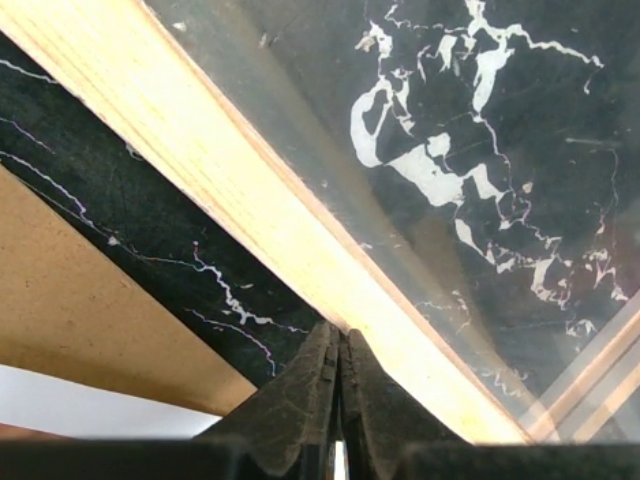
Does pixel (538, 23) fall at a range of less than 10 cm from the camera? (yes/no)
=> no
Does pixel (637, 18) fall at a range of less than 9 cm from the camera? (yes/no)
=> no
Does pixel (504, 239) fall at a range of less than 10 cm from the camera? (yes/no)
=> no
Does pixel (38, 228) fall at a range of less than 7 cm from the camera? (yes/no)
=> no
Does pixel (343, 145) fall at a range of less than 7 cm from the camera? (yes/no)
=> no
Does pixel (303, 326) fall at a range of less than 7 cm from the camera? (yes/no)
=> no
